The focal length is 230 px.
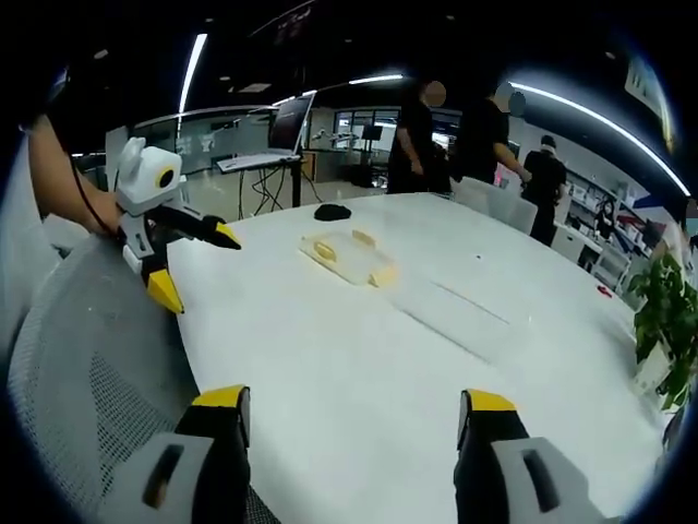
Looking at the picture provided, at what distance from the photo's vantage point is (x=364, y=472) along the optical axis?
0.453ft

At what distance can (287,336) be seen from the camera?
258 mm

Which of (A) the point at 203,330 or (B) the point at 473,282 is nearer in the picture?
(A) the point at 203,330

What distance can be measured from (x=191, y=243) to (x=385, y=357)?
47.8 centimetres

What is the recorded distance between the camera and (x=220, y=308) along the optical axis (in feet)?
0.923

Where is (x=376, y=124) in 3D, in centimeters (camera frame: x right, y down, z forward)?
(60.4, -359.3, 445.7)

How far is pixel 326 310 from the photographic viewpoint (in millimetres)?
305

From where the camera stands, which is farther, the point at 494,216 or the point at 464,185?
the point at 464,185

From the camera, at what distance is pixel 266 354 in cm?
23.2

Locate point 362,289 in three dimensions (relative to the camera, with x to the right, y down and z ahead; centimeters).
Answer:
(1.8, 1.7, 35.1)

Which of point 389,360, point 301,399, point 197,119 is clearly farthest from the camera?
point 197,119

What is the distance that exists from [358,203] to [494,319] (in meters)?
0.593

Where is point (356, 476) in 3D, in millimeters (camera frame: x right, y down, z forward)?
(4, 160, 134)

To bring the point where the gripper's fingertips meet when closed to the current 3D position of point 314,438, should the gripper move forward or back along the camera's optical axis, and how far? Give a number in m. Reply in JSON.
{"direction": "forward", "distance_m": 0.034}

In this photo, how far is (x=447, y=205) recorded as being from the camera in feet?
3.121

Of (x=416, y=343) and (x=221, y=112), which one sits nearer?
(x=416, y=343)

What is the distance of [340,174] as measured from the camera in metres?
4.551

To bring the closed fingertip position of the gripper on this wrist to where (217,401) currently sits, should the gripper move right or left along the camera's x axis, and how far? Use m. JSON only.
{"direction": "left", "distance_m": 0.072}

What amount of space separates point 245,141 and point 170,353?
5.482m

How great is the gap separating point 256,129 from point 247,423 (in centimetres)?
570.6

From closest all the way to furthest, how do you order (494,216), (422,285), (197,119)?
(422,285)
(494,216)
(197,119)

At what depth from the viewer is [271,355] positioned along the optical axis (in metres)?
0.232

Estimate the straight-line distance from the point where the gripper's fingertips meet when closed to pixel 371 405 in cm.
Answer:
9.5

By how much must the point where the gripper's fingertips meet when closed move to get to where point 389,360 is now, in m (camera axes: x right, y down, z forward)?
(0.032, 0.036, 0.116)

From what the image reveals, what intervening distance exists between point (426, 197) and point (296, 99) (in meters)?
0.754

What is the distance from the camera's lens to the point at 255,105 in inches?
150.82

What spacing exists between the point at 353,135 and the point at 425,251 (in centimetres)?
518.1
